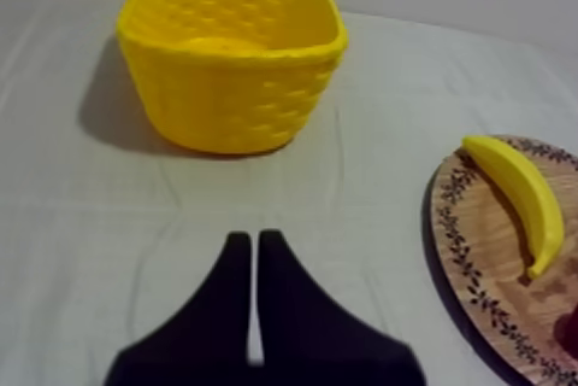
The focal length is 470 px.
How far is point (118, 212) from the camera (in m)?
0.361
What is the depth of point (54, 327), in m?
0.278
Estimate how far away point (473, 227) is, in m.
0.374
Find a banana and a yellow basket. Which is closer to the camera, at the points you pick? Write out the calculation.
Banana: at (505, 164), depth ≈ 39.8 cm
Yellow basket: at (233, 35), depth ≈ 55.1 cm
Comparison: 39.8 < 55.1
Closer: banana
